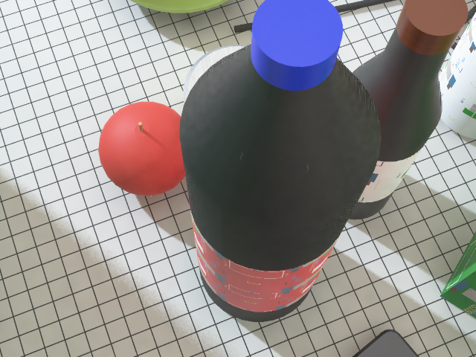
Q1. Is distance camera to the bottle at x=276, y=159 smaller than 59 cm? Return JSON.
A1. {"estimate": true}

Q2. Depth of point x=94, y=122 from the viewer? In cm, please. A rough figure will do. Return JSON.
A2. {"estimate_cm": 56}

Q3. From the bottle at x=276, y=159, how far is point x=130, y=192? In cm, please. A rough figure will do. Return JSON.
A3. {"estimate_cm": 26}

Q4. For point x=285, y=105 and point x=327, y=300, which is farther from the camera? Return JSON.
A4. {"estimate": "point x=327, y=300"}

Q5. depth from camera for point x=110, y=108
In cm, please. A rough figure will do. Return JSON.
A5. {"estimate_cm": 56}

Q6. Along the viewing direction, how far away is point x=222, y=265? In cm, please. A rough figure will do. Return JSON.
A6. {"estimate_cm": 38}

Q7. From the viewpoint of this shot, is point x=448, y=72 under 21 cm away? Return JSON.
A7. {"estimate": false}

Q8. So is point x=130, y=192 further from the camera than 70 cm, would you say? Return JSON.
A8. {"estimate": false}

